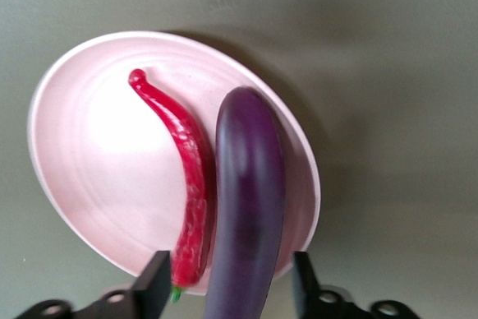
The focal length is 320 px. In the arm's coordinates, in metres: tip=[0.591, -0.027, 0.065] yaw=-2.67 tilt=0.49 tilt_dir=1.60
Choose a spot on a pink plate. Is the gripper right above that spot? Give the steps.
Pink plate: at (94, 159)
Where the gripper would land: (236, 250)
Error right in the image ≈ -0.123 m
Error up in the image ≈ 0.012 m
Image right, in the arm's axes = (cos(yaw), sin(yaw)) = (cos(-2.67), sin(-2.67)) = (-0.891, -0.454)
Image up, in the arm's axes = (-sin(yaw), cos(yaw)) = (0.454, -0.891)
Move = error right × image right + error up × image up = -0.123 × (-0.891, -0.454) + 0.012 × (0.454, -0.891) = (0.115, 0.045) m
Target = tip + move = (0.591, -0.027) + (0.115, 0.045) = (0.706, 0.018) m
Distance to move = √(0.115² + 0.045²) = 0.123 m
Lined up (within 0.02 m)? 0.123 ≥ 0.02, so no
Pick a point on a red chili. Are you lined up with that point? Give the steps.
Red chili: at (190, 183)
Where the gripper would land: (236, 250)
Error right in the image ≈ -0.040 m
Error up in the image ≈ 0.012 m
Image right, in the arm's axes = (cos(yaw), sin(yaw)) = (cos(-2.67), sin(-2.67)) = (-0.891, -0.454)
Image up, in the arm's axes = (-sin(yaw), cos(yaw)) = (0.454, -0.891)
Move = error right × image right + error up × image up = -0.040 × (-0.891, -0.454) + 0.012 × (0.454, -0.891) = (0.041, 0.007) m
Target = tip + move = (0.591, -0.027) + (0.041, 0.007) = (0.632, -0.020) m
Distance to move = √(0.041² + 0.007²) = 0.042 m
Lined up (within 0.02 m)? 0.042 ≥ 0.02, so no
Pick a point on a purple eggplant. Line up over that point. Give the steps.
Purple eggplant: at (249, 192)
Where the gripper would land: (236, 250)
Error right in the image ≈ 0.006 m
Error up in the image ≈ 0.034 m
Image right, in the arm's axes = (cos(yaw), sin(yaw)) = (cos(-2.67), sin(-2.67)) = (-0.891, -0.454)
Image up, in the arm's axes = (-sin(yaw), cos(yaw)) = (0.454, -0.891)
Move = error right × image right + error up × image up = 0.006 × (-0.891, -0.454) + 0.034 × (0.454, -0.891) = (0.010, -0.033) m
Target = tip + move = (0.591, -0.027) + (0.010, -0.033) = (0.601, -0.060) m
Distance to move = √(0.010² + (-0.033)²) = 0.034 m
Lined up to begin with (within 0.02 m)? 0.034 ≥ 0.02, so no
